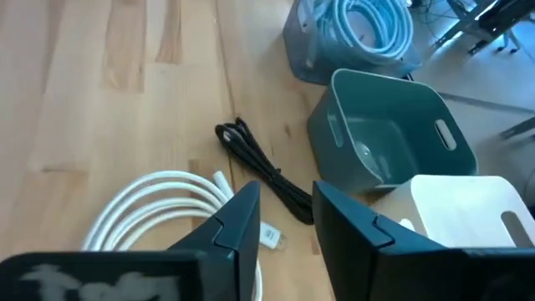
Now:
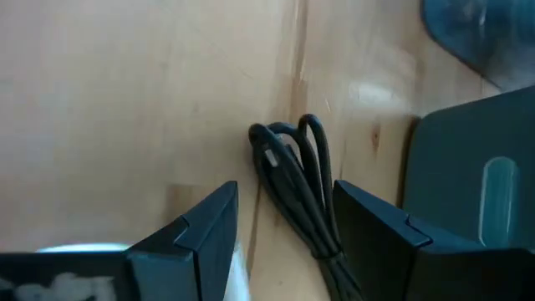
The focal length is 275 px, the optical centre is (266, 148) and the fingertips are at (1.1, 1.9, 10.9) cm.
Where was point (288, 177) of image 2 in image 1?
[238, 144]
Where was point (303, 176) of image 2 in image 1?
[246, 144]
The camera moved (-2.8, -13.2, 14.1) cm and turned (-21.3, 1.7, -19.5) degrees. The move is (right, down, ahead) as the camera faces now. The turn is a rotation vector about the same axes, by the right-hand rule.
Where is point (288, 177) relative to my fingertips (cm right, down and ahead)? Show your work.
In image 1: (238, 144)
Lens distortion: small
Corrected for the turn = (238, 144) rotated by (21.3, -1.7, 19.5) degrees = (249, 26)
Parallax in y = 26 - 177 = -151 px
Pixels from centre = 26 - 148 = -122 px
Depth = (focal length * move down - pixels from centre * move ahead) / parallax = (275 * (-13.2) - (-122) * 14.1) / (-151) = (-3630 - (-1720.2)) / (-151) = -1909.8 / (-151) = 12.6 cm
Right of the camera = (x - centre x) * depth / focal length = (288 - 266) * 12.6 / 275 = 1.0 cm
Down from the camera = (y - centre y) * depth / focal length = (177 - 148) * 12.6 / 275 = 1.3 cm
Offset = (right, down, depth) - fingertips = (1.0, 1.3, 12.6) - (1.1, 1.9, 10.9) = (-0.1, -0.6, 1.7) cm
Between the fingers? no
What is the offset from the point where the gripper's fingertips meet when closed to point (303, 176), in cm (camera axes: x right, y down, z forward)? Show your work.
In image 1: (246, 144)
Lens distortion: small
Corrected for the turn = (246, 144) rotated by (21.3, -1.7, 19.5) degrees = (257, 29)
Parallax in y = 29 - 176 = -147 px
Pixels from centre = 29 - 148 = -119 px
Depth = (focal length * move down - pixels from centre * move ahead) / parallax = (275 * (-13.2) - (-119) * 14.1) / (-147) = (-3630 - (-1677.9)) / (-147) = -1952.1 / (-147) = 13.3 cm
Right of the camera = (x - centre x) * depth / focal length = (303 - 266) * 13.3 / 275 = 1.8 cm
Down from the camera = (y - centre y) * depth / focal length = (176 - 148) * 13.3 / 275 = 1.4 cm
Offset = (right, down, depth) - fingertips = (1.8, 1.4, 13.3) - (1.1, 1.9, 10.9) = (0.7, -0.5, 2.4) cm
Between the fingers? no
